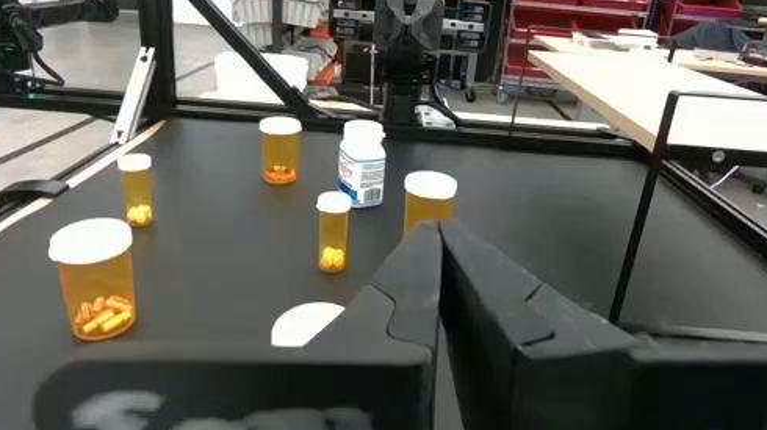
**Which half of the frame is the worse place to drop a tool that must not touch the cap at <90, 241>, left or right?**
left

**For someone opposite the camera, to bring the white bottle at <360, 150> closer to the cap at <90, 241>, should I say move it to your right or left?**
right

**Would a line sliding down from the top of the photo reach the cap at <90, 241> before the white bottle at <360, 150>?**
no

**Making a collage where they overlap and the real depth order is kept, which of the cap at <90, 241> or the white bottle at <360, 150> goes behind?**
the white bottle

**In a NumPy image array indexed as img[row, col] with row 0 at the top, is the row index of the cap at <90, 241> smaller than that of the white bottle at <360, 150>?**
no

